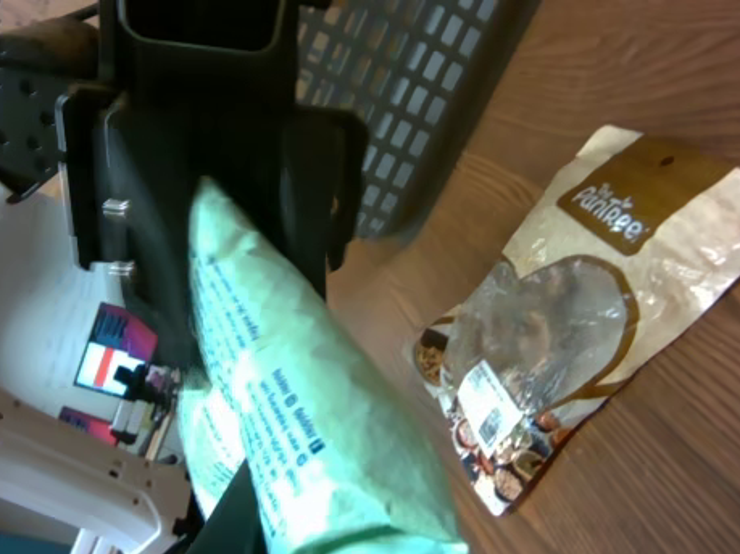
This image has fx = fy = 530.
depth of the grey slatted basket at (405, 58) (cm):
51.0
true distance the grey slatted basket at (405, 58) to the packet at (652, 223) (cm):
31.9
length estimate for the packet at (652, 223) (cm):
21.7
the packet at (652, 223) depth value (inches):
10.7
